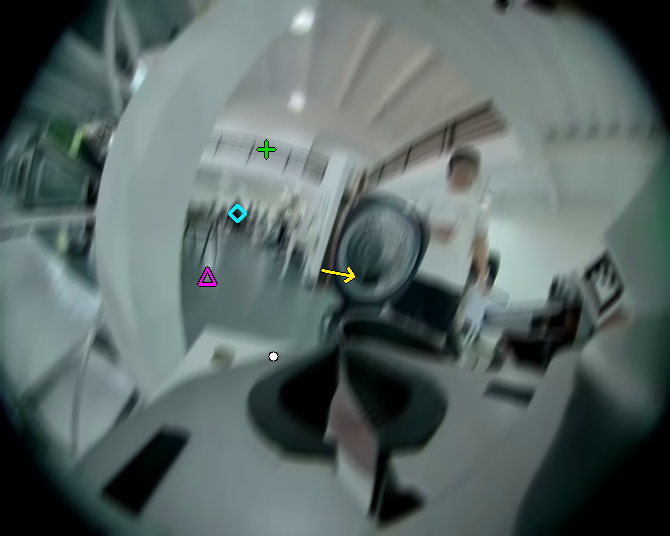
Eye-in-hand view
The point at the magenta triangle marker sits 5.5 feet from the camera.
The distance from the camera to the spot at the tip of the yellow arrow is 1.2 feet.
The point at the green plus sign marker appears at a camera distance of 14.8 feet.
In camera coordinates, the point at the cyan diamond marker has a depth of 14.8 feet.
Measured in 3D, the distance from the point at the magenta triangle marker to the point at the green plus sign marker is 17.0 feet.
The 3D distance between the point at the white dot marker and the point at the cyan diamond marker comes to 19.1 feet.
